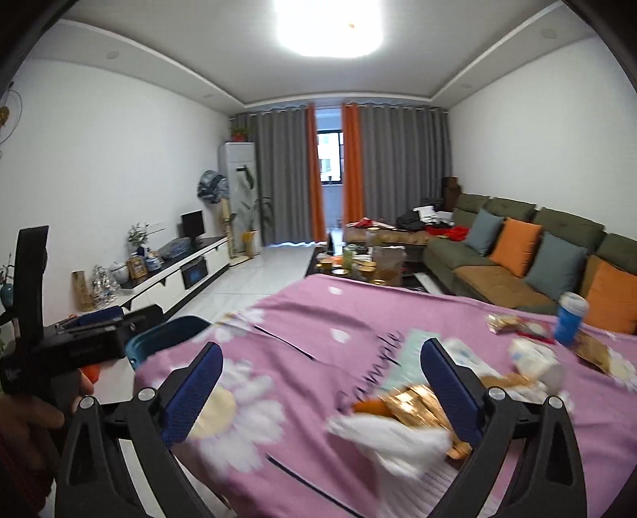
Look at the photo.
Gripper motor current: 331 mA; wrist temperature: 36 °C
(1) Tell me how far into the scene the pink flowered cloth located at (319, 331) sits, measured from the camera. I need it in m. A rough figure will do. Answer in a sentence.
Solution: From the lens, the pink flowered cloth located at (319, 331) is about 0.3 m away.
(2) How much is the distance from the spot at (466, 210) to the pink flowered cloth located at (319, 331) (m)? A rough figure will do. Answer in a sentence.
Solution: The segment joining the spot at (466, 210) and the pink flowered cloth located at (319, 331) has a length of 2.7 m.
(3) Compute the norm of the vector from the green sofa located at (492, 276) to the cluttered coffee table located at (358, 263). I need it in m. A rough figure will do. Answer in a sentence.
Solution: The direct distance between the green sofa located at (492, 276) and the cluttered coffee table located at (358, 263) works out to 0.9 m.
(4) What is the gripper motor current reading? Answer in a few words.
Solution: 331 mA
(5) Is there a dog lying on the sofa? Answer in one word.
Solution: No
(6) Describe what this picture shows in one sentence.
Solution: A gripper's jaws reach over a pink flowered cloth scattered with wrappers and other items, in a living room with a sofa, a low white cabinet and curtains.
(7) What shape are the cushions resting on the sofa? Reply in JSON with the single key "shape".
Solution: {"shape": "square"}
